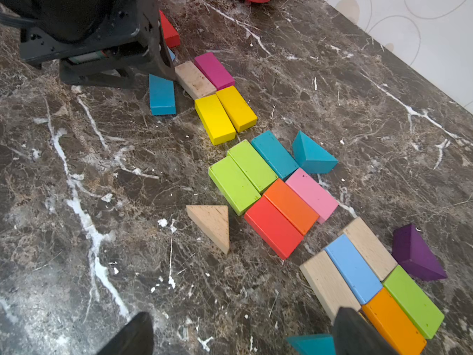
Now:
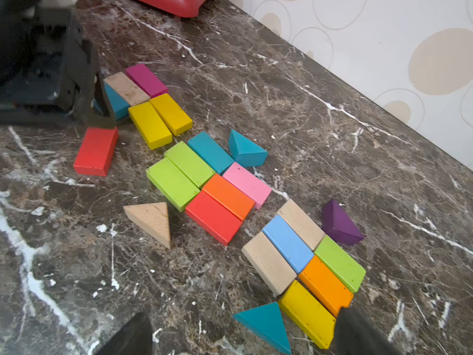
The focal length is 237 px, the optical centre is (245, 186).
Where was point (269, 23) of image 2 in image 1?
[346, 9]
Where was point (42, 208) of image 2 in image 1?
[110, 195]
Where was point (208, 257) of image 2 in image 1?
[263, 269]
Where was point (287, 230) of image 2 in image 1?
[353, 253]
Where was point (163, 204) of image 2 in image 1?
[225, 208]
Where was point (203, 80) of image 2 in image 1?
[270, 73]
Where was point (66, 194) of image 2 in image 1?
[132, 183]
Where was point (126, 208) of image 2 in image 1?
[189, 208]
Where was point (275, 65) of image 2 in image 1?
[350, 59]
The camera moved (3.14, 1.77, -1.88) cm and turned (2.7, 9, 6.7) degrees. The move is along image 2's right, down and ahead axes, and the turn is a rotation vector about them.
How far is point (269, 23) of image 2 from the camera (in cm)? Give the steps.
Same point in image 1: (346, 9)
Lens distortion: small, but non-square pixels can throw off triangulation
Estimated depth ~ 55.3 cm
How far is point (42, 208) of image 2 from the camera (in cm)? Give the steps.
Same point in image 1: (110, 195)
Lens distortion: small
Without the rotation = (110, 195) rotated by (-2.7, -9, -6.7) degrees = (58, 228)
Parallax in y = 228 - 208 = 20 px
Pixels from centre = 228 - 186 = 42 px
Depth = (focal length * move down - pixels from centre * move ahead) / parallax = (237 * 1.77 - 42 * (-1.88)) / 20 = (419.49 - (-78.96)) / 20 = 498.45 / 20 = 24.9 cm
